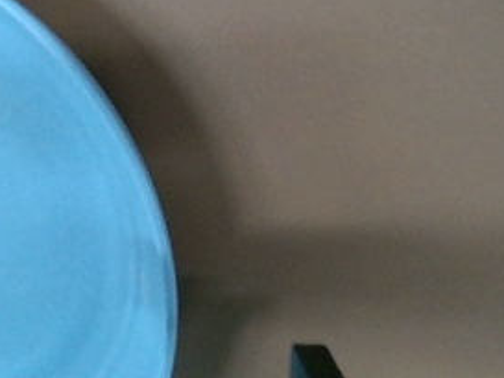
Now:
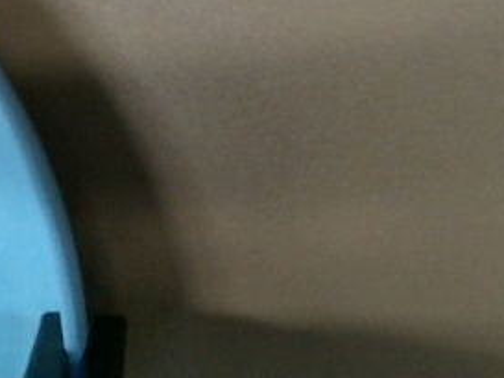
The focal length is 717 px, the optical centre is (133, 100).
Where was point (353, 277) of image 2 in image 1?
[313, 164]
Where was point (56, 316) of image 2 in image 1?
on the gripper
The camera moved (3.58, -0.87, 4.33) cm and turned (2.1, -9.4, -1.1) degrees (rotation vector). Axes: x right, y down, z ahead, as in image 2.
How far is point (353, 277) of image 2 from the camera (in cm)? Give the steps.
Same point in image 1: (313, 164)
Lens distortion: small
Without the rotation = (313, 164) rotated by (-2.1, 9.4, 1.1) degrees = (444, 200)
Disparity in x = 444 - 353 = 91 px
Pixels from centre = 444 - 133 = 311 px
Depth = (focal length * move right - pixels from centre * move ahead) / disparity = (717 * 3.58 - 311 * 4.33) / 91 = (2566.86 - 1346.63) / 91 = 1220.23 / 91 = 13.4 cm
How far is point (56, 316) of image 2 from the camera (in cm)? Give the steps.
Same point in image 1: it moves with the camera, so can't triangulate
Depth ~ 15.2 cm
